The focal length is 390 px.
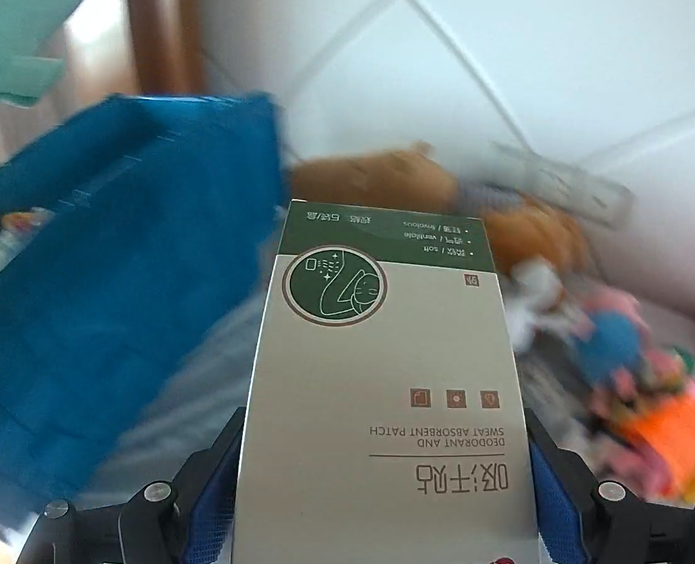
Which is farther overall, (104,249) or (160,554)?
(104,249)

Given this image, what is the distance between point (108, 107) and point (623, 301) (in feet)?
2.98

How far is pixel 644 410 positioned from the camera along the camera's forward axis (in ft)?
1.20

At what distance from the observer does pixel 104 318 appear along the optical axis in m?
0.31

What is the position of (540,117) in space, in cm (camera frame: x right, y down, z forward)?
(30.6, -27.4, 53.2)

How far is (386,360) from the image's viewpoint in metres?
0.10

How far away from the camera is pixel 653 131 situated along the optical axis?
0.43 meters

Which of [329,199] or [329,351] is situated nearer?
[329,351]

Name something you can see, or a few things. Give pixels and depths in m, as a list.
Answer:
- blue bin [99,282]: 0.294 m
- toys [611,356]: 0.378 m
- patch box [386,432]: 0.092 m

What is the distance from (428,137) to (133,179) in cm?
51.4

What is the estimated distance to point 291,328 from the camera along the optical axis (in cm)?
10.9

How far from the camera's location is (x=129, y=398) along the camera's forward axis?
14.62 inches

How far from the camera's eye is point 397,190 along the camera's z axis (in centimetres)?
55.7

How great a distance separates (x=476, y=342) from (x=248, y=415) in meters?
0.07

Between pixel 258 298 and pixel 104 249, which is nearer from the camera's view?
pixel 104 249

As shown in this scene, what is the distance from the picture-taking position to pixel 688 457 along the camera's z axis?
0.857 ft

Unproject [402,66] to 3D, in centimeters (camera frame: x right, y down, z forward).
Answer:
(8.6, -37.2, 58.6)

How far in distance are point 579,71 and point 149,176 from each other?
1.942 ft
